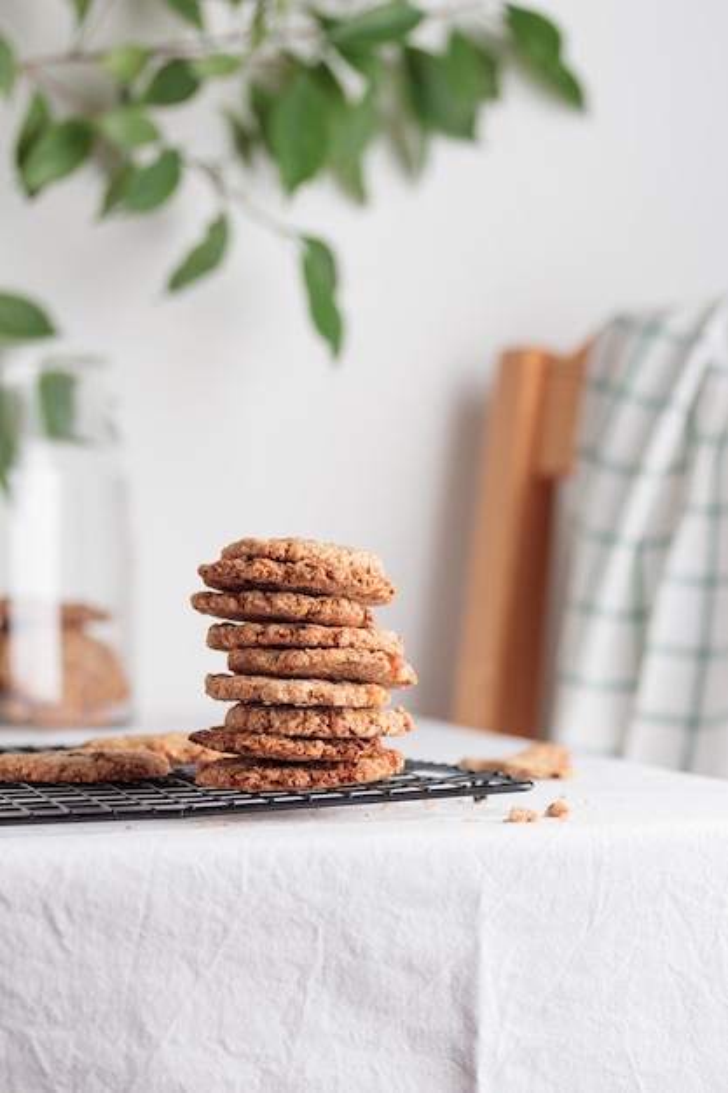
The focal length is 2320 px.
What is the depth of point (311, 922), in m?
0.717
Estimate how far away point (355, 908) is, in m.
0.721
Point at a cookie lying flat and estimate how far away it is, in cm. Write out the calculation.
Location: (297, 772)
Opposite edges: (196, 777), (404, 767)
Span in the image = sqrt((404 - 196)**2 + (777 - 767)**2) = 208 px
Real span ~ 7.1 cm
Distance = focal length * real span / span in the image = 2320 * 7.1 / 208 = 79.2 cm
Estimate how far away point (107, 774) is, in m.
0.830
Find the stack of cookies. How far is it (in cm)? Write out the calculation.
Location: (301, 667)
Opposite edges: (290, 538), (311, 788)
Span in the image = sqrt((311 - 290)**2 + (788 - 538)**2) = 251 px
Real span ~ 8.5 cm
Distance = focal length * real span / span in the image = 2320 * 8.5 / 251 = 78.6 cm
